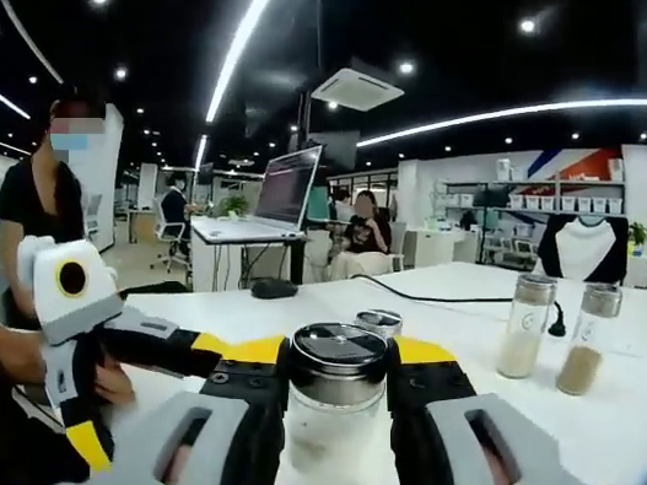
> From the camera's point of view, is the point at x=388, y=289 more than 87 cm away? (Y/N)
N.
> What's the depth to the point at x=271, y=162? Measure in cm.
I'd say 91.5 cm.
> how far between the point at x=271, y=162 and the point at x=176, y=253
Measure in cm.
Roughly 343.1 cm in a straight line.
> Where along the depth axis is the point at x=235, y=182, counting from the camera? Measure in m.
Roughly 5.744 m.
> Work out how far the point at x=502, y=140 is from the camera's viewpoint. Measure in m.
Somewhere near 4.083 m.
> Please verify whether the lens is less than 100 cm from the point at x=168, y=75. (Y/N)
N.
